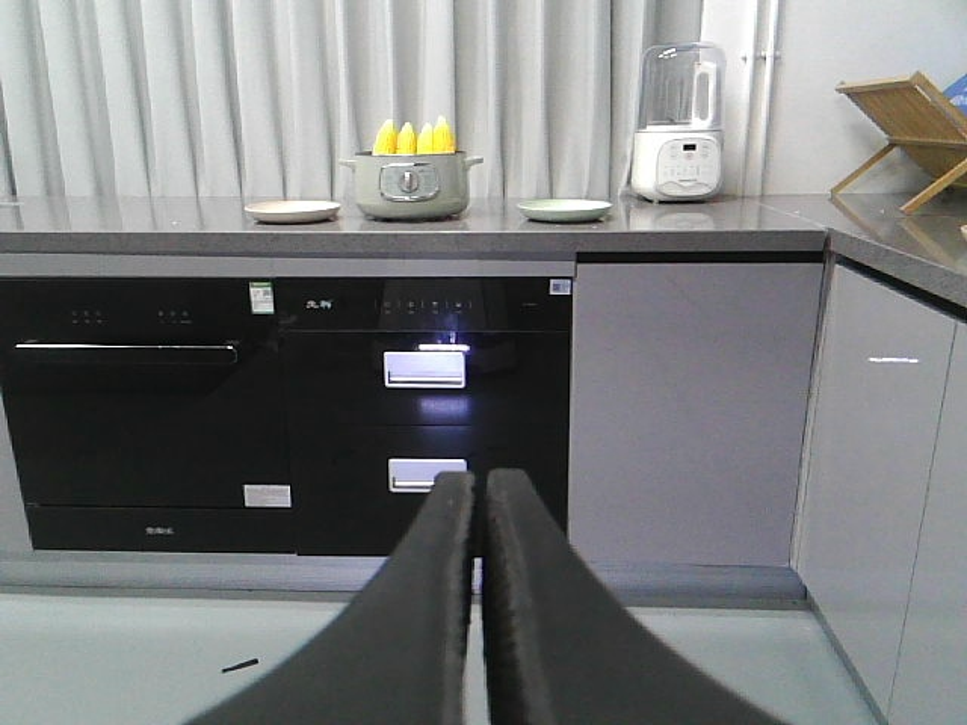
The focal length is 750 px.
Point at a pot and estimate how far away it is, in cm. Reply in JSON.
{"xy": [401, 185], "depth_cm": 150.1}
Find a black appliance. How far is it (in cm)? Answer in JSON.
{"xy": [417, 378], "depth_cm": 153.0}
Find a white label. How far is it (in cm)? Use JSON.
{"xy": [260, 494], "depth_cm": 162.1}
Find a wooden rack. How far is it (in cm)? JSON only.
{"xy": [917, 120], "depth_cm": 160.7}
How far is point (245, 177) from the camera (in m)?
2.064
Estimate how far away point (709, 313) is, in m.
1.454
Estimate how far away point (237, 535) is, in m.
1.655
